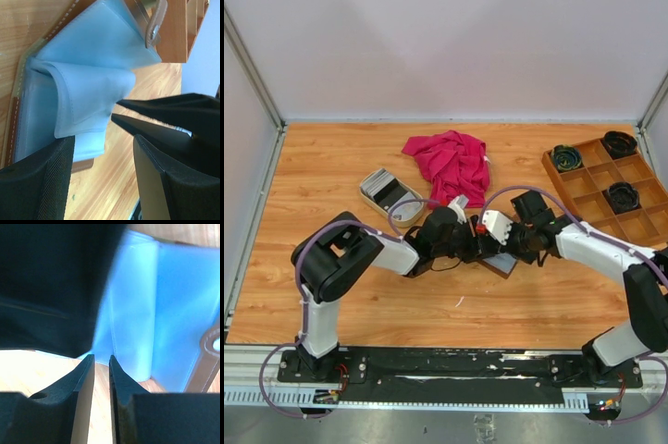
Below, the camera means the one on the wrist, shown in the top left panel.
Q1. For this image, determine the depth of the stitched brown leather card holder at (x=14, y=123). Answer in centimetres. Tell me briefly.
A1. Around 12.5 cm.

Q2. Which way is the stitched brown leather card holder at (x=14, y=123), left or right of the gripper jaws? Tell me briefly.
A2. Left!

